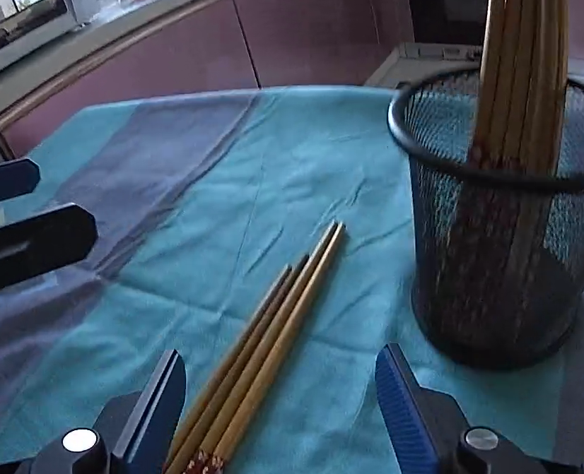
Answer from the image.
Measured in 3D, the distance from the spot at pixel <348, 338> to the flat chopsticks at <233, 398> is 5.8 cm.
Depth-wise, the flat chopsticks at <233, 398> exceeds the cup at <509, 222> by 6.2 cm.
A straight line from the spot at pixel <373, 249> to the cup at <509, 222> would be 11.8 cm long.
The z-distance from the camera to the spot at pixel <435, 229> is 14.4 cm.
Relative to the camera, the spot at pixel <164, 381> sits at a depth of 10.0 cm.
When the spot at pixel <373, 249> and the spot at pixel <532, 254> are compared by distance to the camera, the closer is the spot at pixel <532, 254>.
